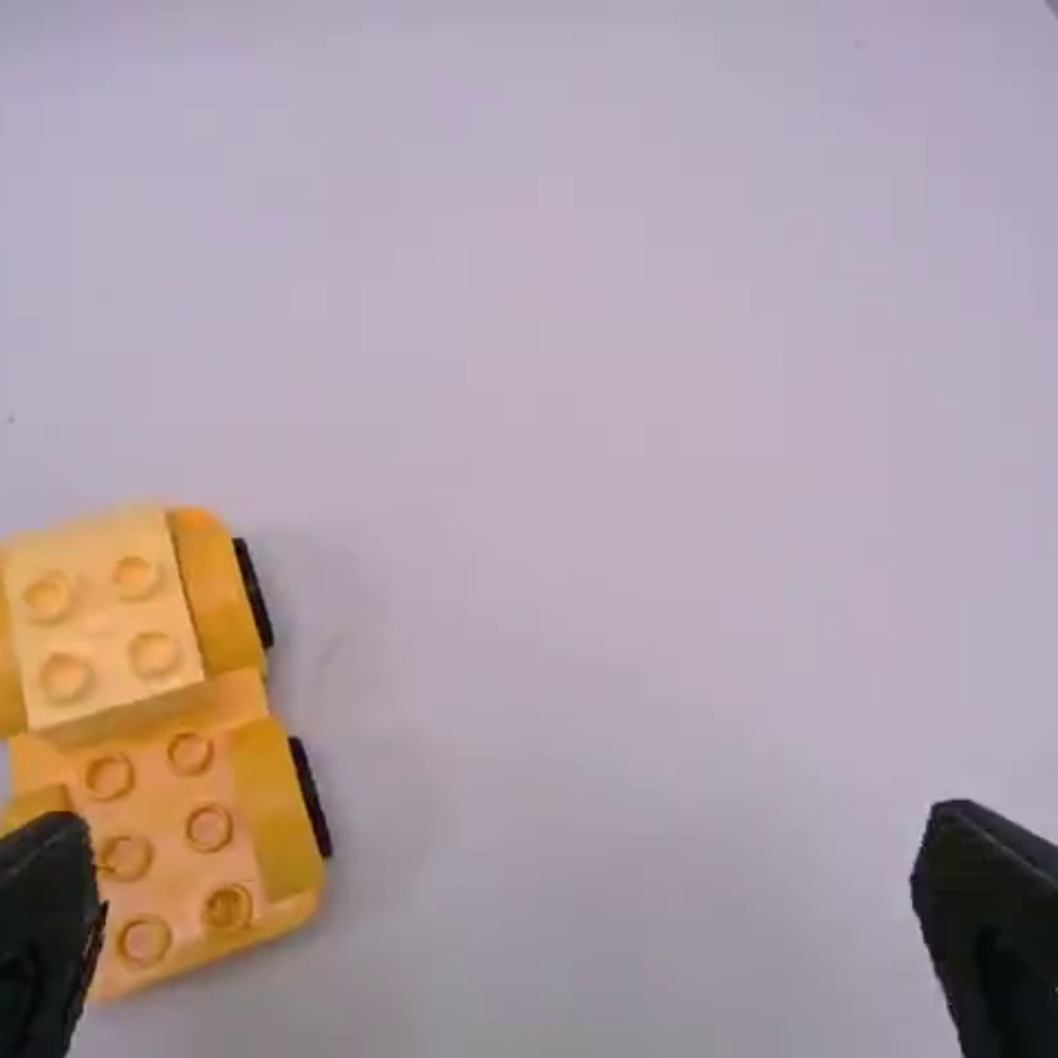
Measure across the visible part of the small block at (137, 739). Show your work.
True size ~ 9.1 cm
Endpoints: (76, 520), (200, 964)
Size in pixels = sqrt((200 - 76)**2 + (964 - 520)**2) = 461 px
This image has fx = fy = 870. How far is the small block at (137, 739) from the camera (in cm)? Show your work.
Depth = focal length * true size / size in pixels = 870 * 9.1 / 461 = 17.2 cm
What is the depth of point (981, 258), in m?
0.305
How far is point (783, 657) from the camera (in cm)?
23.0
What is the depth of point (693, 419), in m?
0.255
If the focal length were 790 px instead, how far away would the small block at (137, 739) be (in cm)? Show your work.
Depth = focal length * true size / size in pixels = 790 * 9.1 / 461 = 15.6 cm
